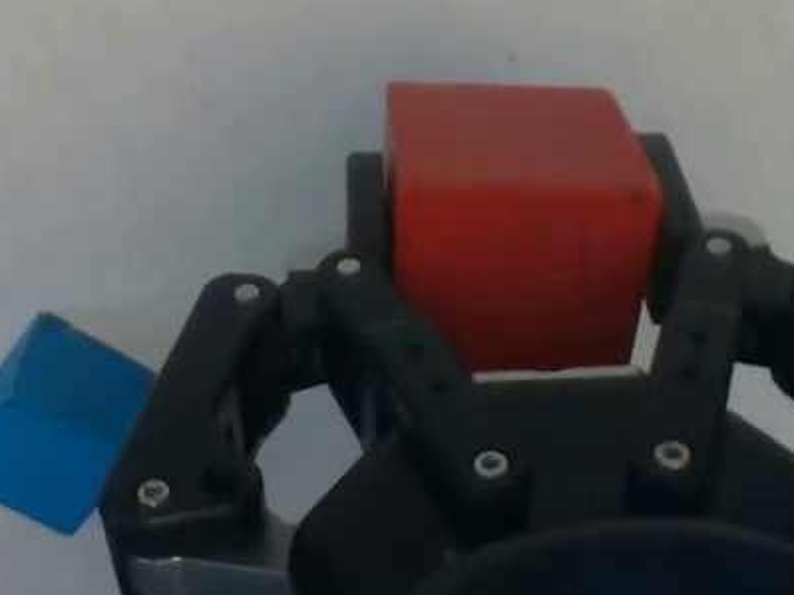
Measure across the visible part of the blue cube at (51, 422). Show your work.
Physical size ≈ 6.7 cm
Edges: (10, 506), (93, 339)
Size in pixels = √((93 - 10)² + (506 - 339)²) = 186 px
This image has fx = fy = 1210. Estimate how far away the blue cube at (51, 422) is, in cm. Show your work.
Depth = focal length · physical size / size in pixels = 1210 · 6.7 / 186 = 43.6 cm
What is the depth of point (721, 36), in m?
0.378
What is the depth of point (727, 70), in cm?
38.5
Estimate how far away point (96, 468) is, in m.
0.423
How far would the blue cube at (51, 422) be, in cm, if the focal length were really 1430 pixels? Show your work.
Depth = focal length · physical size / size in pixels = 1430 · 6.7 / 186 = 51.5 cm
